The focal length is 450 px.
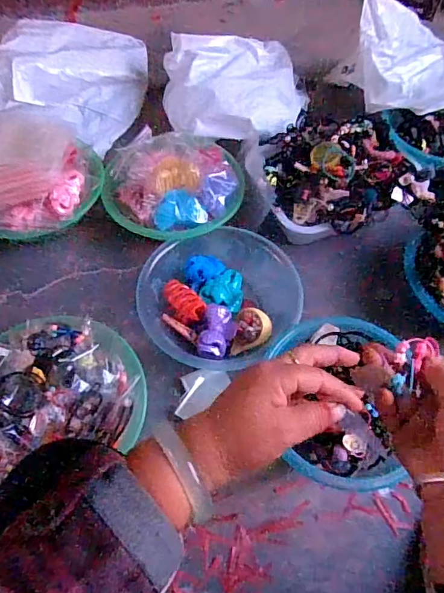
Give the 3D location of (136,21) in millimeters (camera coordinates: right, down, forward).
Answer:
(-233, -751, 1241)

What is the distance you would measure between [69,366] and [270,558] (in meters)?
0.458

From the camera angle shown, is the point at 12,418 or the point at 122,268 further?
the point at 122,268

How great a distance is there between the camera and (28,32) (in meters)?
0.930

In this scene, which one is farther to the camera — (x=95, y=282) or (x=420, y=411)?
(x=95, y=282)

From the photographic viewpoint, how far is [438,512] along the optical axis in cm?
31.4

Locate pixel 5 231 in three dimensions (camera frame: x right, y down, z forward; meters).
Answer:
(-0.343, -0.103, 0.722)

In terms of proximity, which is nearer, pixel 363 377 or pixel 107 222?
pixel 363 377

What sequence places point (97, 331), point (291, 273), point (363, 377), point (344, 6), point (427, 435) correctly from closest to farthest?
1. point (427, 435)
2. point (363, 377)
3. point (97, 331)
4. point (291, 273)
5. point (344, 6)

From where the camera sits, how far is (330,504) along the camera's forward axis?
2.480 ft

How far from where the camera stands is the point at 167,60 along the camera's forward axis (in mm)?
906

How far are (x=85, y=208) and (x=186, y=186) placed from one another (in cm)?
17.1

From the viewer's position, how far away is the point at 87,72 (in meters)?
0.901

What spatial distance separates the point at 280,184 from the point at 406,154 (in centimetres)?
24.4

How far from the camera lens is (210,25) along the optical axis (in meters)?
1.293

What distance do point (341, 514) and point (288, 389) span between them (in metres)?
0.543

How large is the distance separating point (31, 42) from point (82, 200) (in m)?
0.417

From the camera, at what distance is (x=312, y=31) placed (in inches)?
50.89

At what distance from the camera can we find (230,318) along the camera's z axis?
697mm

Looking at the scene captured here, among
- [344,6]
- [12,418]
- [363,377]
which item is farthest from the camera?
[344,6]

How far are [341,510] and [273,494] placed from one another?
0.113 metres

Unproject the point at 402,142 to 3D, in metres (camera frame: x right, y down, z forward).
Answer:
(0.327, -0.279, 0.825)

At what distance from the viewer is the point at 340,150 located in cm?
74.1
